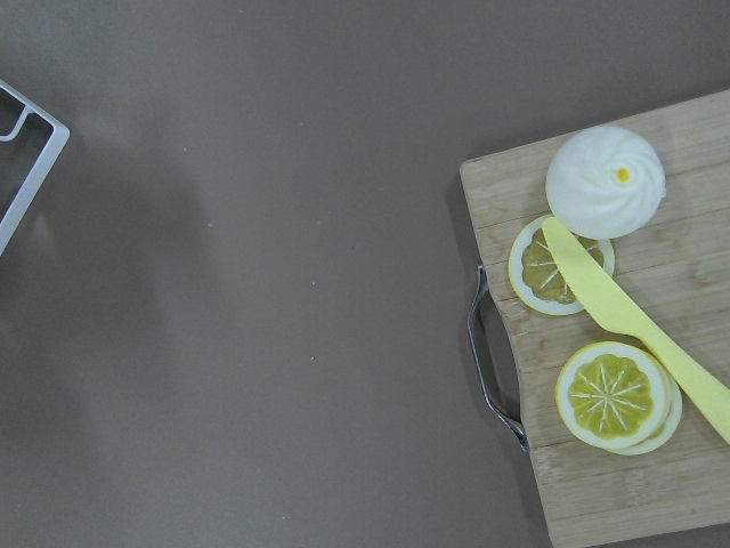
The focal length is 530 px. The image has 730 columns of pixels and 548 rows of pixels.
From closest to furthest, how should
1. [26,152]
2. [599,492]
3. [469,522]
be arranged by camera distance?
[599,492] → [469,522] → [26,152]

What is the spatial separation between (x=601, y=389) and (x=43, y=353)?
1.182 feet

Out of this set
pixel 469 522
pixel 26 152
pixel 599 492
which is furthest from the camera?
pixel 26 152

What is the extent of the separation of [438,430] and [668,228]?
180mm

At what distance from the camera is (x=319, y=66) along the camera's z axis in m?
0.33

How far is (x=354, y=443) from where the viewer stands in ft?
1.12

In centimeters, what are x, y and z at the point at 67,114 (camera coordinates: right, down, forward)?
(-20.1, -10.9, 35.6)

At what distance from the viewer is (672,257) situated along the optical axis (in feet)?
0.98

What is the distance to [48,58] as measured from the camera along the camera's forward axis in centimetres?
35.6

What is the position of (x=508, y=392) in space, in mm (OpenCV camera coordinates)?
(88, 71, 327)

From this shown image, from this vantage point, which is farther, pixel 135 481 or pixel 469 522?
pixel 135 481

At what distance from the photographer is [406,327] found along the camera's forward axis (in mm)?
333

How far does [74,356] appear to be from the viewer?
1.193ft

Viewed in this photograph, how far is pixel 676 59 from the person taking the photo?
30.7cm

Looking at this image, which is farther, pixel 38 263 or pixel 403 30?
pixel 38 263

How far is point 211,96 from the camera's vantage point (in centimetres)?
34.3

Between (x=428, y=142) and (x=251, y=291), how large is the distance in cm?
14.7

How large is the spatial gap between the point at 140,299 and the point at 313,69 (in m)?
0.19

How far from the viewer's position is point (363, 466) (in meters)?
0.34

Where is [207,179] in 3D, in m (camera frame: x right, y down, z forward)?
(-0.103, -0.063, 0.346)

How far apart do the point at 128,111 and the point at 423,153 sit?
0.20 m

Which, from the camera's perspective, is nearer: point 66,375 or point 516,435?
point 516,435

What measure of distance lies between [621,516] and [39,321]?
15.49 inches
